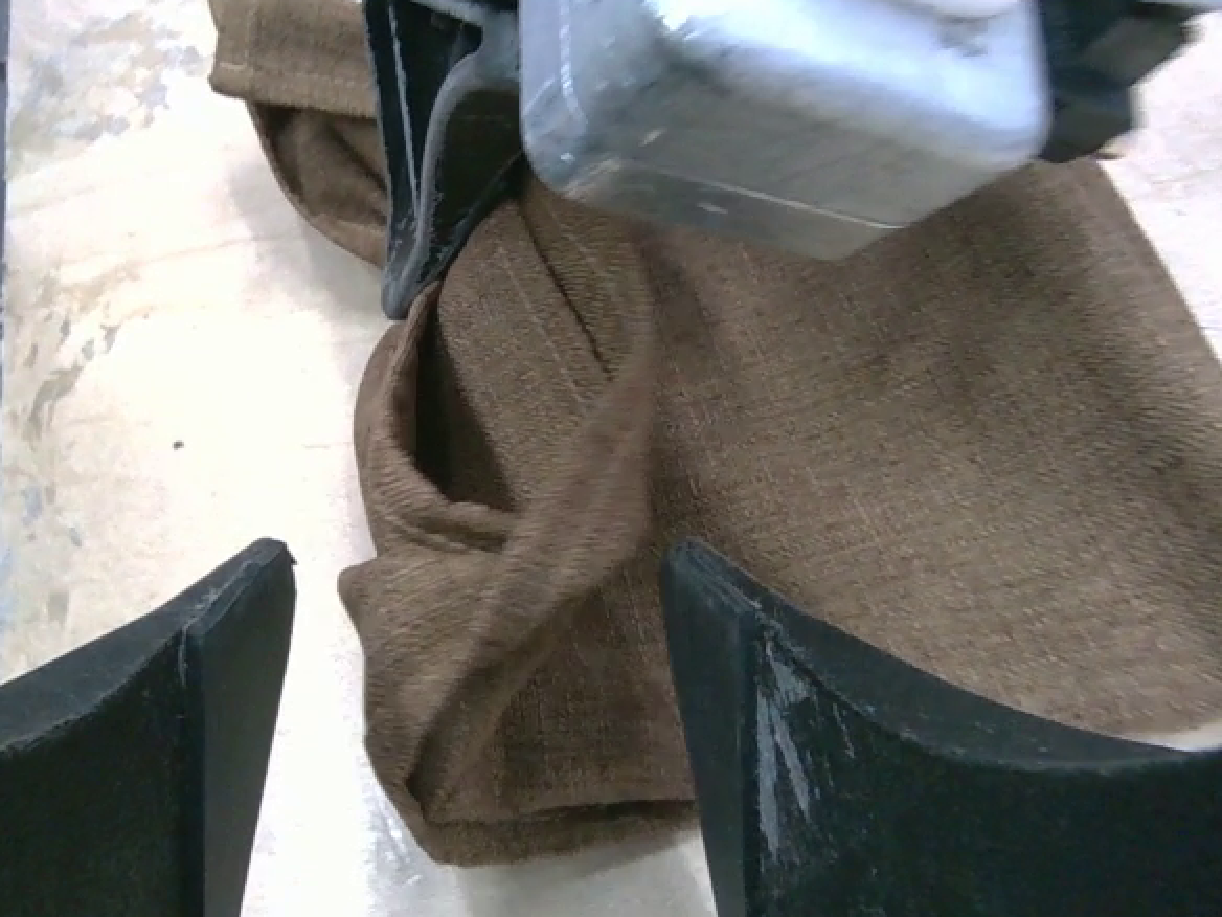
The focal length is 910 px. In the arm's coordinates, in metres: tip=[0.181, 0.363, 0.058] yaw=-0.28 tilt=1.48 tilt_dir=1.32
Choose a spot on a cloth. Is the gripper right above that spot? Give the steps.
Cloth: at (940, 419)
Spot straight below the gripper: (475, 557)
Error right in the picture ≈ 0.089 m
Error up in the picture ≈ 0.043 m
Picture right, in the arm's axes = (cos(yaw), sin(yaw)) = (cos(-0.28), sin(-0.28)) = (0.961, -0.276)
Picture up, in the arm's axes = (-sin(yaw), cos(yaw)) = (0.276, 0.961)
Move = error right × picture right + error up × picture up = 0.089 × (0.961, -0.276) + 0.043 × (0.276, 0.961) = (0.097, 0.017) m
New position = tip + move = (0.181, 0.363) + (0.097, 0.017) = (0.278, 0.380) m
Distance to move = √(0.097² + 0.017²) = 0.098 m
Lined up (within 0.02 m)? 0.098 ≥ 0.02, so no
